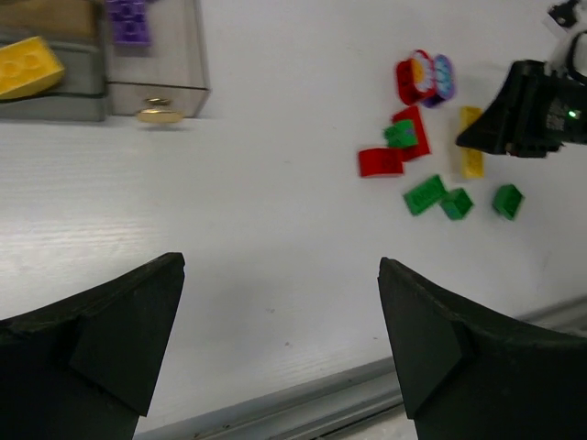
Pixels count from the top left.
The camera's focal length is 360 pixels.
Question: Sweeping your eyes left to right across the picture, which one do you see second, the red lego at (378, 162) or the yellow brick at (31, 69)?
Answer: The red lego.

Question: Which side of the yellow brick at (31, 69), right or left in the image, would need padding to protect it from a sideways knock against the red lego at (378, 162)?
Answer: Right.

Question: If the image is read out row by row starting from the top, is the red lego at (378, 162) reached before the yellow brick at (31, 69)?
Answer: No.

